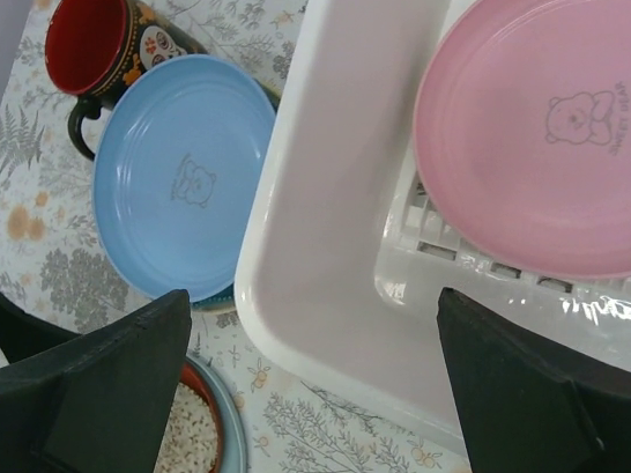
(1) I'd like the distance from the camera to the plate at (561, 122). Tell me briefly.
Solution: The plate at (561, 122) lies at roughly 28.1cm from the camera.
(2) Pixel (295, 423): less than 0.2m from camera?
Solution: nope
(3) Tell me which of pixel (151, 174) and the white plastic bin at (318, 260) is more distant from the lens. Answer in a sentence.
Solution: Of pixel (151, 174) and the white plastic bin at (318, 260), the more distant from the viewpoint is pixel (151, 174).
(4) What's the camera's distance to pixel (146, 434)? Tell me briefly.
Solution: The distance between the lens and pixel (146, 434) is 11.1cm.
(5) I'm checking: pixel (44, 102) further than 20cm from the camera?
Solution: yep
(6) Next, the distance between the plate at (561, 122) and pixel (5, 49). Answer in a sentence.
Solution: The actual distance between the plate at (561, 122) and pixel (5, 49) is close to 72.2cm.
